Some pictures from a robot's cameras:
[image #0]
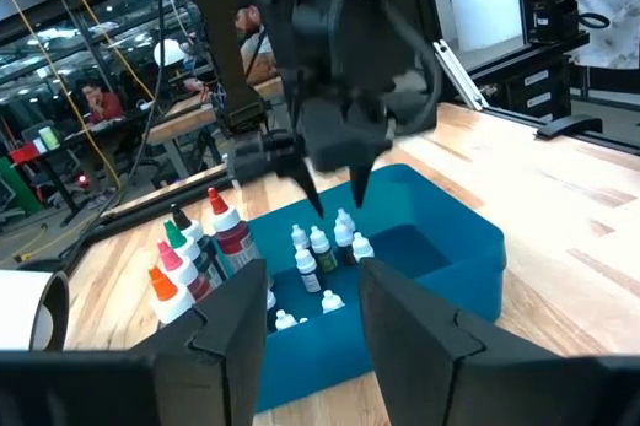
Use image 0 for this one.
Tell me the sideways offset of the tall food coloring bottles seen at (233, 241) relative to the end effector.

For the tall food coloring bottles seen at (233, 241): 2.2 inches left.

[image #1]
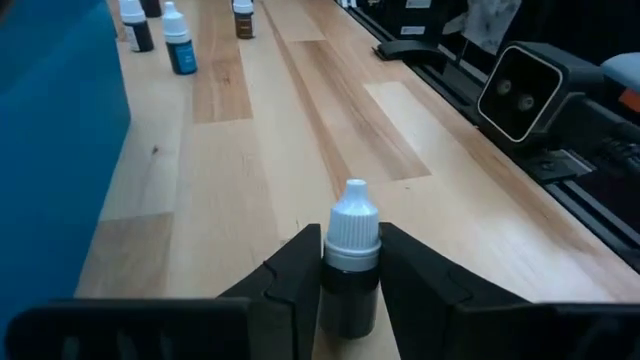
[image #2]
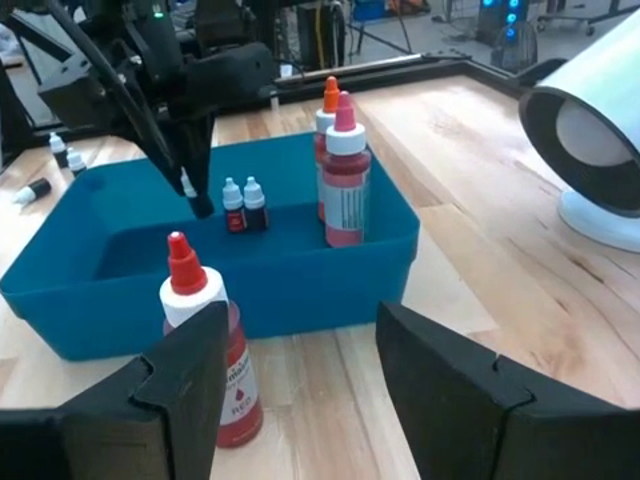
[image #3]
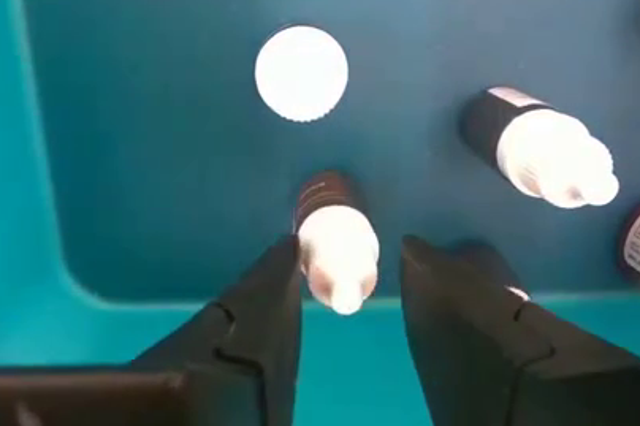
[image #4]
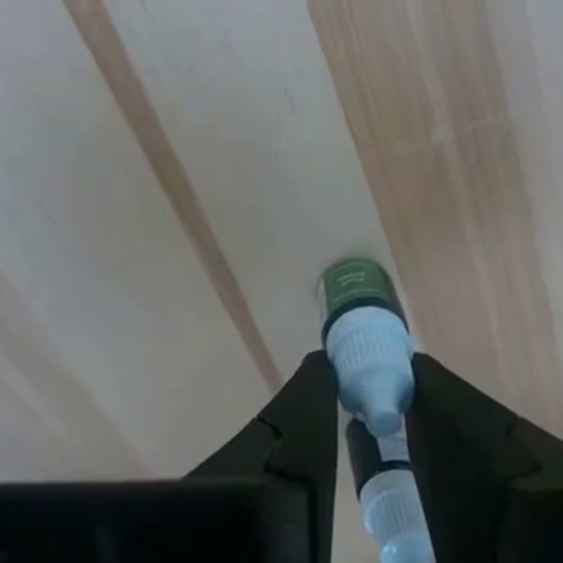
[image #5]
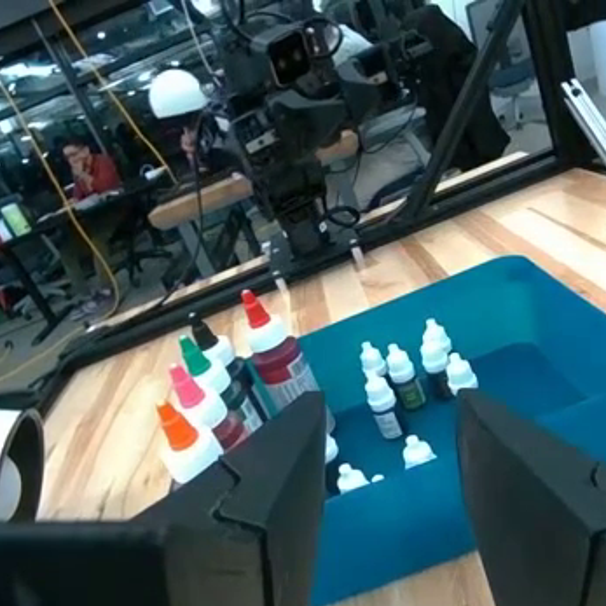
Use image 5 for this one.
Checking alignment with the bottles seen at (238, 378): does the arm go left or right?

I'd say left.

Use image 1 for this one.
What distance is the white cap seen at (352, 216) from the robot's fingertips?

I'd put it at 0.7 inches.

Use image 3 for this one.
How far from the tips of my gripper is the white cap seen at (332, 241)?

0.2 inches away.

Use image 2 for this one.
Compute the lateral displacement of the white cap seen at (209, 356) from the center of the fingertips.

Close to 0.8 inches left.

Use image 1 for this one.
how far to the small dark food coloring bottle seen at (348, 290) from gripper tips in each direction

Looks like 0.1 inches left, 0.3 inches down and 0.7 inches back.

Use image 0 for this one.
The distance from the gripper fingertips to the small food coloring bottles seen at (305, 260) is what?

Something like 10.6 inches.

